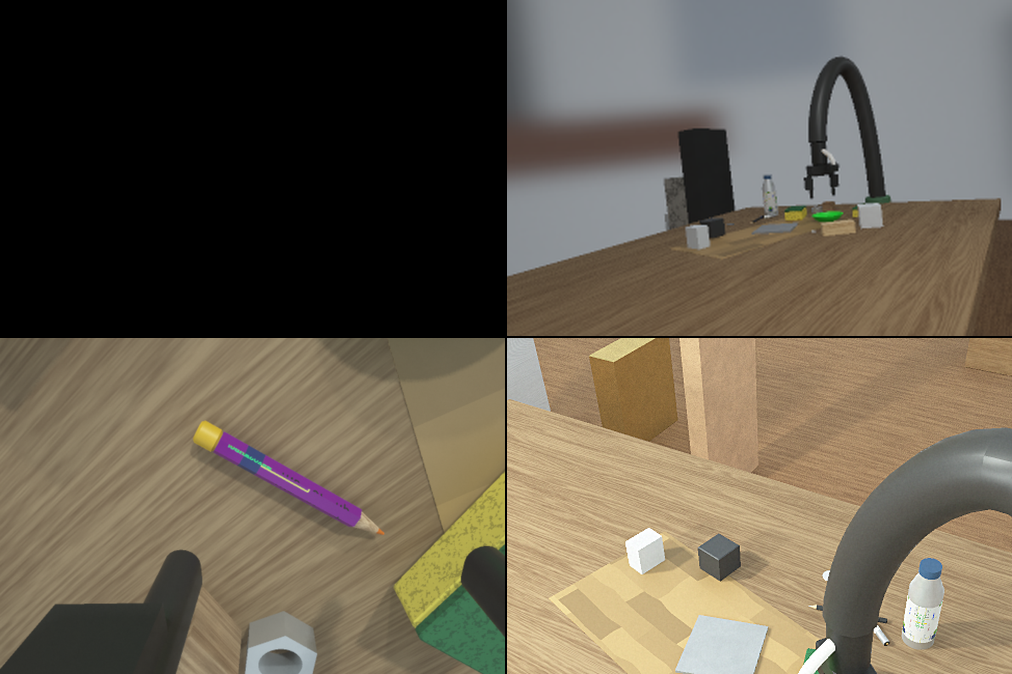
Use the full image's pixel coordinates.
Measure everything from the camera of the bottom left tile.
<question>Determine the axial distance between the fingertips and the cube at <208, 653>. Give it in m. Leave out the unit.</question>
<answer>0.030</answer>
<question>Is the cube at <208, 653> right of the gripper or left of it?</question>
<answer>left</answer>
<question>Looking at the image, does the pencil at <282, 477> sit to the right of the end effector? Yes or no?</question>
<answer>no</answer>
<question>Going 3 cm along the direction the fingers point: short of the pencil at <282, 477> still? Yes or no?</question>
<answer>yes</answer>
